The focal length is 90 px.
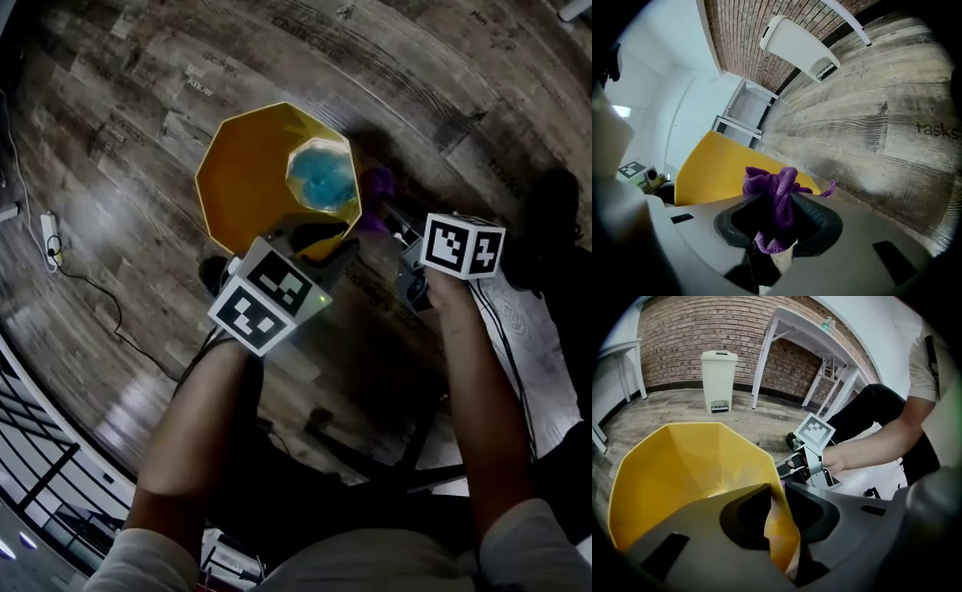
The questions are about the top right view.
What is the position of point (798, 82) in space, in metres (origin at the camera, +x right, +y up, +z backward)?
(0.211, 0.731, -0.810)

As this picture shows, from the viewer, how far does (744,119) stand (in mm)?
1809

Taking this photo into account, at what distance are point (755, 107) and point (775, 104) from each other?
1.830 ft

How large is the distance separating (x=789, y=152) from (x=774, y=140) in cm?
31.5

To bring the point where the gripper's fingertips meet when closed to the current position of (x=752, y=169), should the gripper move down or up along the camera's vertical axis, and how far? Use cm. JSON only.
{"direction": "up", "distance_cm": 2.4}

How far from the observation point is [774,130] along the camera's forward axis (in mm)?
861

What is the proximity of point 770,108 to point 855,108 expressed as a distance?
1964 mm

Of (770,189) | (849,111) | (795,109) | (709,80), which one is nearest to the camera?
(770,189)

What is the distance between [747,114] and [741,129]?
0.807 m

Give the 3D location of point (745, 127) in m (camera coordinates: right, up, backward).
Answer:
(-0.558, 0.352, -1.358)

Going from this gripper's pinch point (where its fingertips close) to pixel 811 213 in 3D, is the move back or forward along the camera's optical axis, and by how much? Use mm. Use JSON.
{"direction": "back", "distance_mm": 46}

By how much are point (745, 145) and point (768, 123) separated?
88.4 centimetres

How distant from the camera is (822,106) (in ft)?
1.128

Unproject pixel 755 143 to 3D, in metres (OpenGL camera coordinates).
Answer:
(-0.460, 0.102, -1.667)

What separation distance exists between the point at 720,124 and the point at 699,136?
0.902 metres

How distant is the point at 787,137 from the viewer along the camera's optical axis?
54.8cm

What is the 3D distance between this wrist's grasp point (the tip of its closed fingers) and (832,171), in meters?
0.184

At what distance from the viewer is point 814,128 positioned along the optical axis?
0.345m

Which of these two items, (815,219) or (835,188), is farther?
(835,188)

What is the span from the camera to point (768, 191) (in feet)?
0.333

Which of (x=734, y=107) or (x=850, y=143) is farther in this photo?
(x=734, y=107)

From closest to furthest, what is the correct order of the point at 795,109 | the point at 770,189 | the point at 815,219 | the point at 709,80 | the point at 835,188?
the point at 815,219 < the point at 770,189 < the point at 835,188 < the point at 795,109 < the point at 709,80

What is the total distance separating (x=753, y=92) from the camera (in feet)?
5.483

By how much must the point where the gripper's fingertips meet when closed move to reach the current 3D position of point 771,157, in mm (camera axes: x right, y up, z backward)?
(-47, -11, -535)

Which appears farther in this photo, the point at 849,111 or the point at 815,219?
the point at 849,111

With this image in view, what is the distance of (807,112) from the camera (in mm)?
442

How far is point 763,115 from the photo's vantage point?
6.386ft
